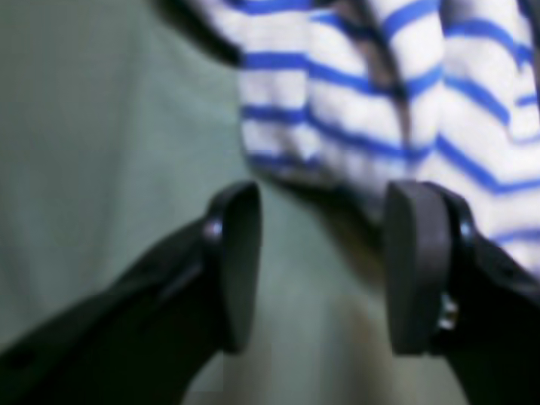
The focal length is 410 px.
> Quick one: depth of pixel [183, 49]? I need it in centimetres.
Depth: 18.5cm.
> Guess how far the striped cloth at [463, 70] is from the lens. I need it in centimetres.
Depth: 14.8cm.
> What is the depth value of pixel [282, 372]? I need it in centimetres.
16.4cm from the camera.
